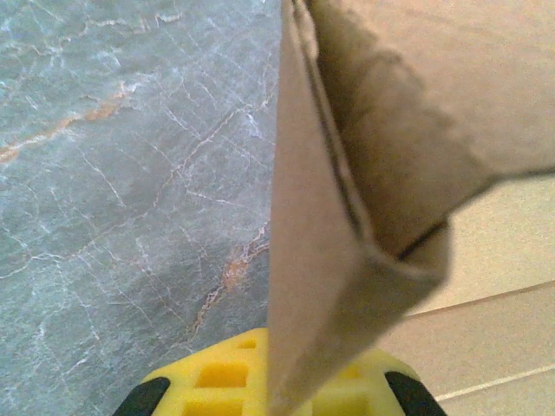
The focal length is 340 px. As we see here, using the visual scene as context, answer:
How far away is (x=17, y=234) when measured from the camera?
0.139m

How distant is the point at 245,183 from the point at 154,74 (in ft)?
0.239

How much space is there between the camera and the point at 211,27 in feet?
0.633

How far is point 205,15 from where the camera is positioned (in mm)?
193

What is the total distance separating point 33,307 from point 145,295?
4.2cm

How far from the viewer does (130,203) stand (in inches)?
6.14

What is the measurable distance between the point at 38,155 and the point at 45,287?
0.057 meters

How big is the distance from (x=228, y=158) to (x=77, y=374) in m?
0.115

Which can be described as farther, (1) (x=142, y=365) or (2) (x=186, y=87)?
(2) (x=186, y=87)

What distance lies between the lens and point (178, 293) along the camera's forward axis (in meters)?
0.153

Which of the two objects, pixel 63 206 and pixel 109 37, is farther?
pixel 109 37

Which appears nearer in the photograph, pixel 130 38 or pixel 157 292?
pixel 157 292

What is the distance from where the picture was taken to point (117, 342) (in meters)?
0.141

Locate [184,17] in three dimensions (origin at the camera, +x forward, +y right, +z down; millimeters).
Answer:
(189, -50, -106)

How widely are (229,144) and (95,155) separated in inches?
2.51

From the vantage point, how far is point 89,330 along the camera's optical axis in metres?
0.139

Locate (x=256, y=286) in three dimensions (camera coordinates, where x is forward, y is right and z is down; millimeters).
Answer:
(166, -8, 38)

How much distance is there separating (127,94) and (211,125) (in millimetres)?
43

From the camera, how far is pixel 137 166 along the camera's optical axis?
16.1 cm

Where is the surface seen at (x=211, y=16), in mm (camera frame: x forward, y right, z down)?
(194, -36, -110)

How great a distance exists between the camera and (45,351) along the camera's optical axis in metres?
0.133
